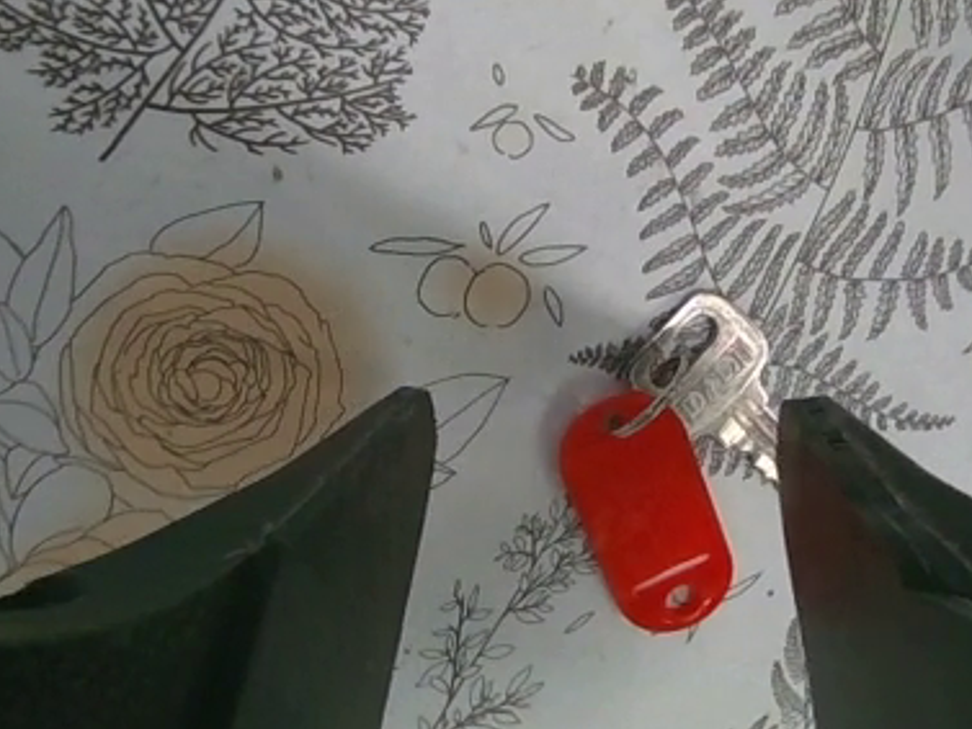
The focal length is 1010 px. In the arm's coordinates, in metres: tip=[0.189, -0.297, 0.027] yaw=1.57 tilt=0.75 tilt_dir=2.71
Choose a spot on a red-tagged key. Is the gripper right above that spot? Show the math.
Red-tagged key: pixel (651, 511)
Where the gripper would land: (567, 385)
Offset right in the picture ≈ 0.013 m
Offset up in the picture ≈ -0.022 m
Picture right, in the arm's axes = (cos(yaw), sin(yaw)) = (cos(1.57), sin(1.57)) = (0.001, 1.000)
Picture up, in the arm's axes = (-sin(yaw), cos(yaw)) = (-1.000, 0.001)
Move = offset right · picture right + offset up · picture up = 0.013 · (0.001, 1.000) + (-0.022) · (-1.000, 0.001) = (0.022, 0.013) m
Goal = tip + move = (0.189, -0.297) + (0.022, 0.013) = (0.211, -0.284) m
Length of the move = √(0.022² + 0.013²) = 0.026 m
Lined up (within 0.02 m)? 0.026 ≥ 0.02, so no
